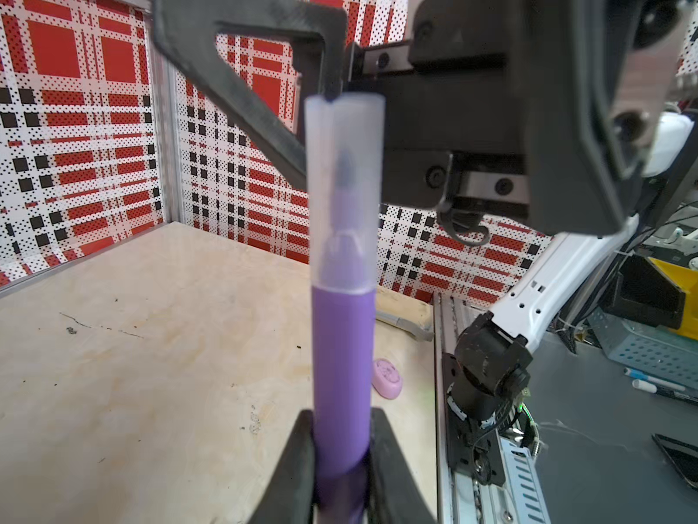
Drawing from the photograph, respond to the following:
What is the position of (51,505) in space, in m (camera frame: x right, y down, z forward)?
(-0.279, 0.214, 0.268)

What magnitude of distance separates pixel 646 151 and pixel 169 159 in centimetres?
87.9

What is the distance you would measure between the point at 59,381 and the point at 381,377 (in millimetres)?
426

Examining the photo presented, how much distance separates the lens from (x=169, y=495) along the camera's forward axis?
0.293 meters

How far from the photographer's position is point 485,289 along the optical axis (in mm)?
714

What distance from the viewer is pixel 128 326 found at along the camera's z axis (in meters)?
0.456

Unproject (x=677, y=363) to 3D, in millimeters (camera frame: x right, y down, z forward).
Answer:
(642, 185, 597)

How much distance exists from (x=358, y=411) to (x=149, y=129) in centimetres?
84.8

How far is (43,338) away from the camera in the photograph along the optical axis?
40.7 centimetres

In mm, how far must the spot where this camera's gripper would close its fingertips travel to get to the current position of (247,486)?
300

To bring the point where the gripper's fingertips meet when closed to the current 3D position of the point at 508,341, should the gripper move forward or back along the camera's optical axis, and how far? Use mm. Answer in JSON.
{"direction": "forward", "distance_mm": 280}

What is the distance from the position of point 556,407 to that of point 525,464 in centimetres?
14.8

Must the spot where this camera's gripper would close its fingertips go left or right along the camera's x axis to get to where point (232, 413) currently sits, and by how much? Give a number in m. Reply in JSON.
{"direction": "left", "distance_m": 0.148}

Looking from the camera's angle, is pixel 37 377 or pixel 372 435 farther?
pixel 37 377

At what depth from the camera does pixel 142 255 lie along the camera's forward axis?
619mm

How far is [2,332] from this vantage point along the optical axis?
402 mm

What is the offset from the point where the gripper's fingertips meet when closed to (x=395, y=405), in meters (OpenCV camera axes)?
(0.072, 0.149, 0.346)

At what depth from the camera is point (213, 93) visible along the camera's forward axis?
0.071m

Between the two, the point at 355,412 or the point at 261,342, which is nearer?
the point at 355,412

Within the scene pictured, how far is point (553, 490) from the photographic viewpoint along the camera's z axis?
0.382m

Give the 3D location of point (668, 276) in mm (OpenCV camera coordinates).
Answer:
(708, 29, 676)

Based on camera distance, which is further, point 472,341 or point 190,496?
point 472,341

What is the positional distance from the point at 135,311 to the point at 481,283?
711mm

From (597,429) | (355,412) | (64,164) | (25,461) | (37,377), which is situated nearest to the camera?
(355,412)

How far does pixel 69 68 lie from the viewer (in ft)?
1.637

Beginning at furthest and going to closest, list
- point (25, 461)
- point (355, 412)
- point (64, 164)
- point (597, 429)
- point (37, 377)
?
point (64, 164) → point (597, 429) → point (37, 377) → point (25, 461) → point (355, 412)

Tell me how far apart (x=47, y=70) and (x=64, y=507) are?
604 mm
